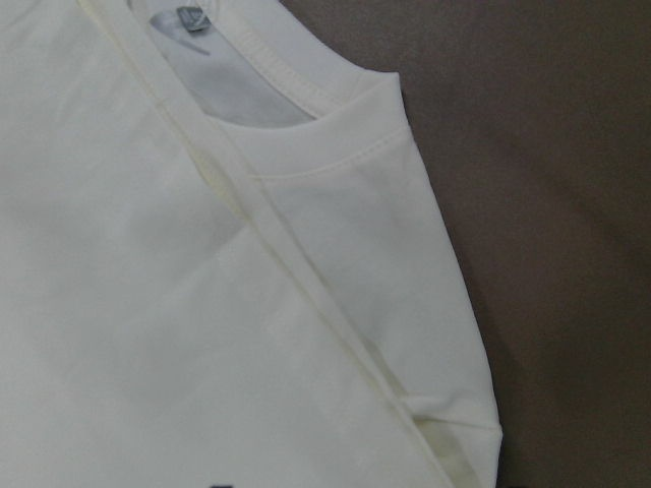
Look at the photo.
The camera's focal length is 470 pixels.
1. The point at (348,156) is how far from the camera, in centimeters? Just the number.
19.3
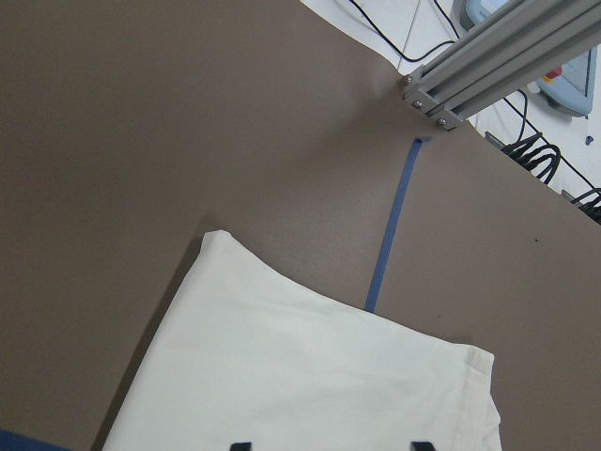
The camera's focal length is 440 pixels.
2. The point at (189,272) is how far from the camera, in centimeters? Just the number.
30.3
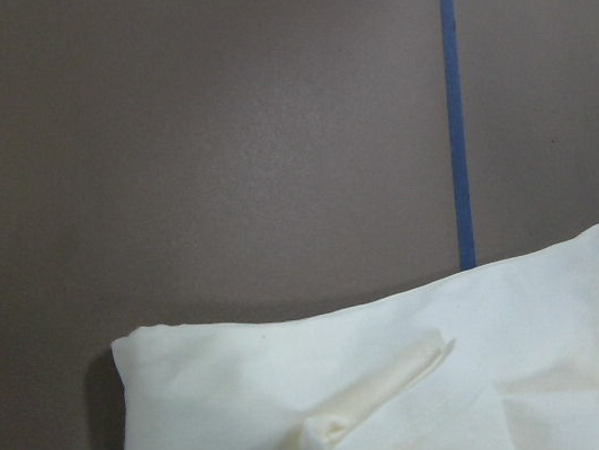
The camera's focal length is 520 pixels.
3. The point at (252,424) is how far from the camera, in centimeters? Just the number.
17.5
